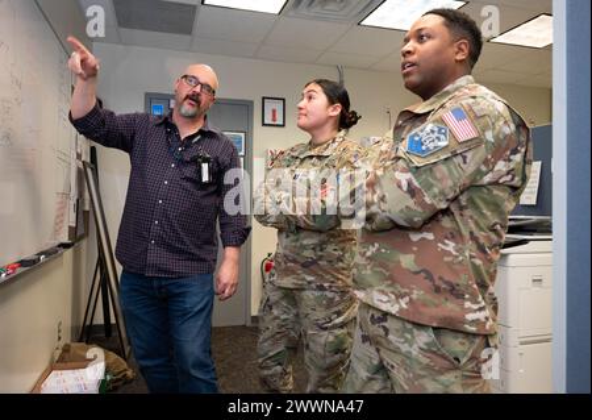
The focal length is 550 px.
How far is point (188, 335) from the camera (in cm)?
215.1
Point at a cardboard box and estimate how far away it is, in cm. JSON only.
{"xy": [67, 367], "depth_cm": 293.0}
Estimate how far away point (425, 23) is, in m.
1.730
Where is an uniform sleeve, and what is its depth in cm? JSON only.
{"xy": [444, 163], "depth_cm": 155.9}
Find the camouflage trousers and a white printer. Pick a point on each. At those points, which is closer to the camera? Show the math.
Camouflage trousers: pixel (413, 357), depth ≈ 158.9 cm
White printer: pixel (525, 310), depth ≈ 241.9 cm
Compare the depths: 158.9 < 241.9
Closer to the camera: camouflage trousers
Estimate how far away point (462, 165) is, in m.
1.554
